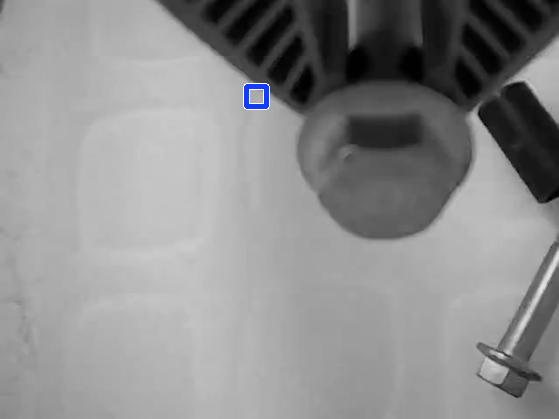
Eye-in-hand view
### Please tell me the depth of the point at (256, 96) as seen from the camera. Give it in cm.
The point at (256, 96) sits about 26.6cm away.

